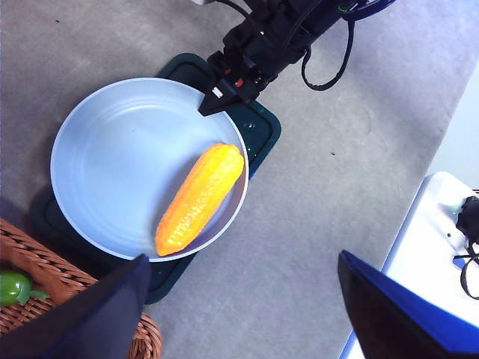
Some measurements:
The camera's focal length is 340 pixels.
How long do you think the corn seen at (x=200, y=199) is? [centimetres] about 14 cm
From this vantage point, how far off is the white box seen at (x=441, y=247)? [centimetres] about 45 cm
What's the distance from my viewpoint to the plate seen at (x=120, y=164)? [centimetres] about 38 cm
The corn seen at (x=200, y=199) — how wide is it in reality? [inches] about 2 in
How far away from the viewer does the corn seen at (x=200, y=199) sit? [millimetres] about 346 mm
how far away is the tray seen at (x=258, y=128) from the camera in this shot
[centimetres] about 43 cm
